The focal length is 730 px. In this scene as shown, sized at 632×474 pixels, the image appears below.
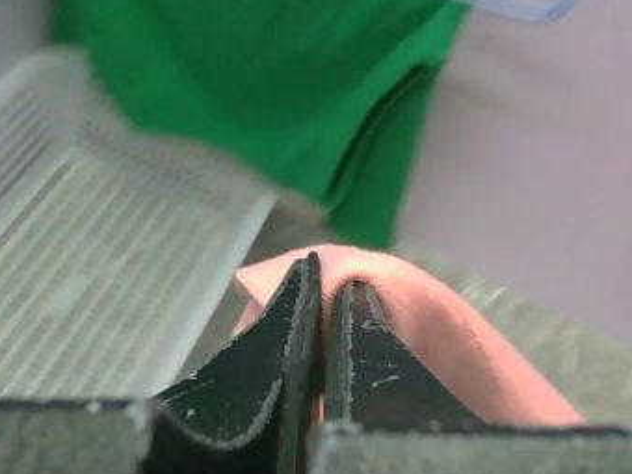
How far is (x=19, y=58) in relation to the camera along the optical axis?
0.66m

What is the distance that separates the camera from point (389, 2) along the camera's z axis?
0.47 meters

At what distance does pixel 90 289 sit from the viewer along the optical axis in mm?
676

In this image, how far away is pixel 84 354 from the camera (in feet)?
2.11

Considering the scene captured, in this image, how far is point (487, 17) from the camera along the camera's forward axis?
1.816 ft

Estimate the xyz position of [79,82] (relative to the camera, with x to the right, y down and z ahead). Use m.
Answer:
(-0.225, -0.148, 0.700)

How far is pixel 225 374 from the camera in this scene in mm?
90

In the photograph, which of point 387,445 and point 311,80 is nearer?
point 387,445

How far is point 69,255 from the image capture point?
0.69m

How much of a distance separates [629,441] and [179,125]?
0.64 metres

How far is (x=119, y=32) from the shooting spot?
601mm

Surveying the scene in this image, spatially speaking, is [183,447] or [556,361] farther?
[556,361]

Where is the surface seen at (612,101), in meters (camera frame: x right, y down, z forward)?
(0.238, -0.109, 0.565)

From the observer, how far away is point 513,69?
0.58 metres

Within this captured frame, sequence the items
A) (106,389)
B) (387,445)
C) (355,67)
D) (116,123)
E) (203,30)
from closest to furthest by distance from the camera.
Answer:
(387,445) < (355,67) < (203,30) < (106,389) < (116,123)

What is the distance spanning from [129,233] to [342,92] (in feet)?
0.93

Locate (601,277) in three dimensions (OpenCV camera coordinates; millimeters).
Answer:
(288, 41, 719)

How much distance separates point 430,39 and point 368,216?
0.20 meters

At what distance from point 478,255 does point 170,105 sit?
353 mm

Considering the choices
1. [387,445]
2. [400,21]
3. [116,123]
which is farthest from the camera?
[116,123]

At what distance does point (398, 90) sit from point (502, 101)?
5.31 inches

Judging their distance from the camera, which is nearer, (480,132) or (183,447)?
(183,447)

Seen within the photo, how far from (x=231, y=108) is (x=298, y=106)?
0.07 meters
